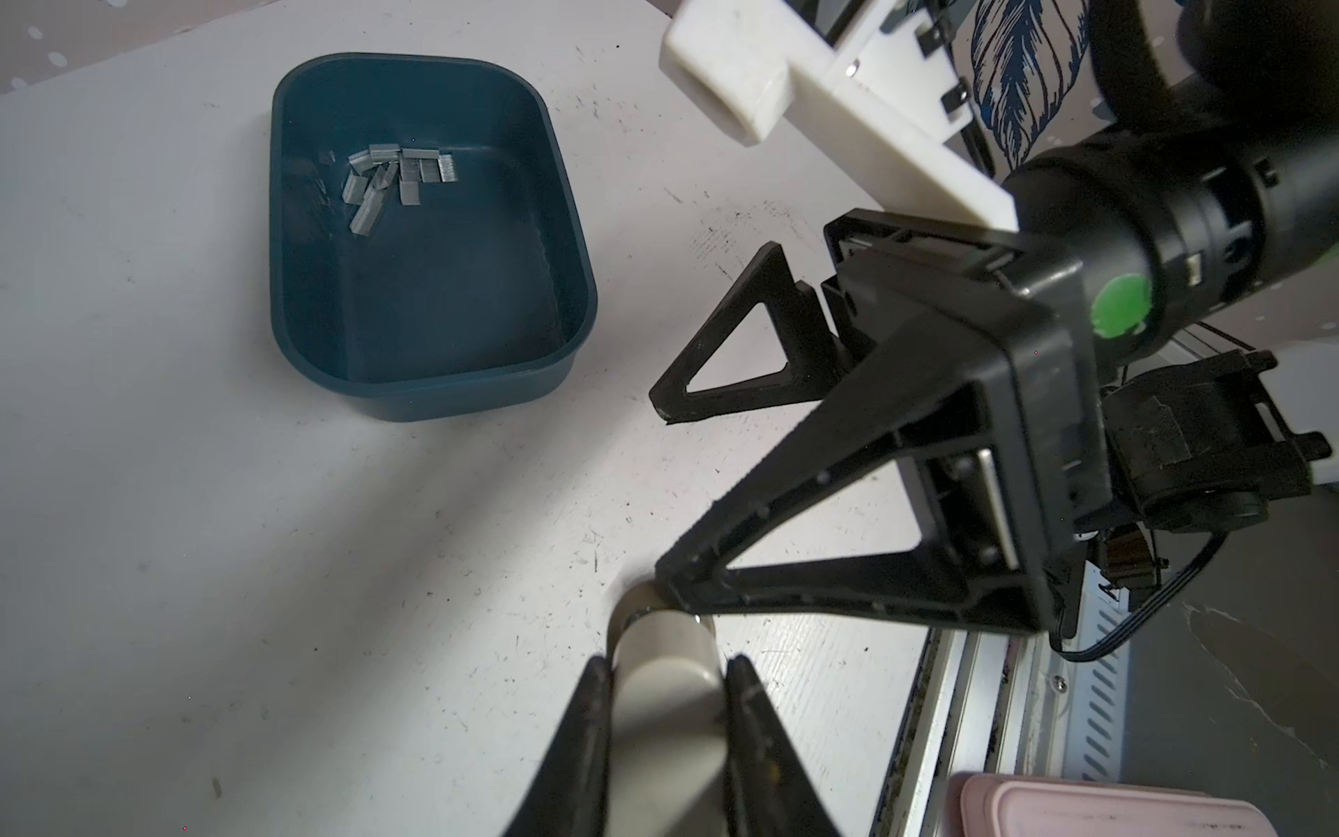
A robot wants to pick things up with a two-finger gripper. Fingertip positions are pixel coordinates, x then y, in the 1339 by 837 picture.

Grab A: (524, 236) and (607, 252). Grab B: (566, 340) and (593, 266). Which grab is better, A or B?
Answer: A

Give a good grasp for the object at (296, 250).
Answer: [[521, 208], [586, 189]]

